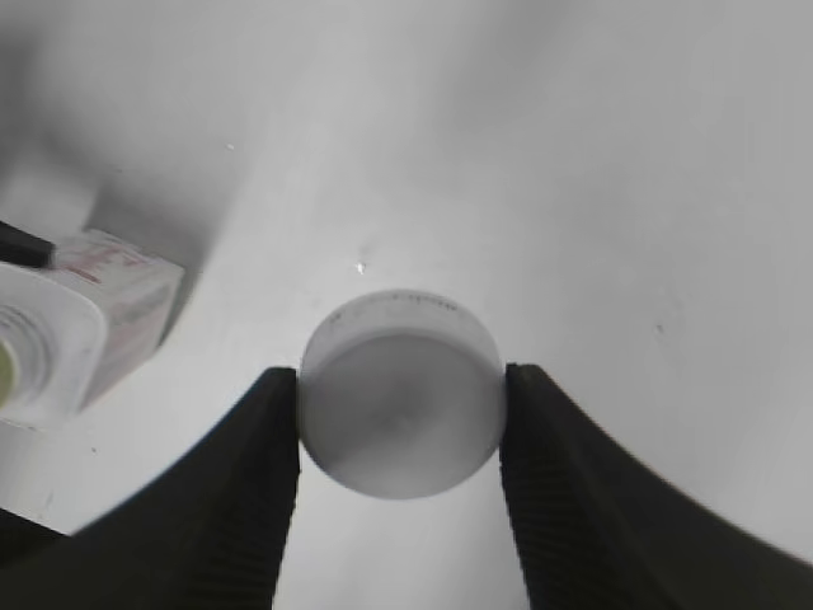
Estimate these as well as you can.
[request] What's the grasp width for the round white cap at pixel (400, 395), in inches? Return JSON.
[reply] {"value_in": 1.5}
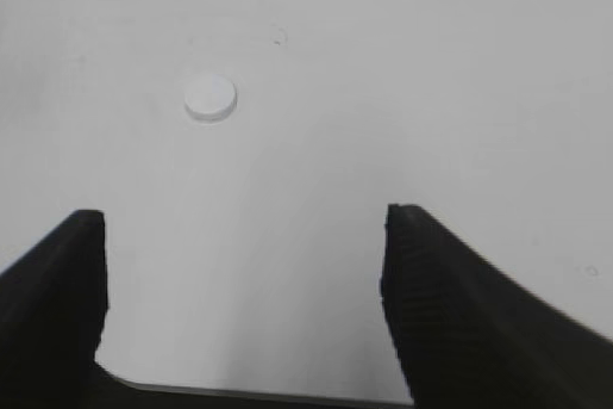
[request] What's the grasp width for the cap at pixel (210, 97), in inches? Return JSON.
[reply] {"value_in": 1.5}
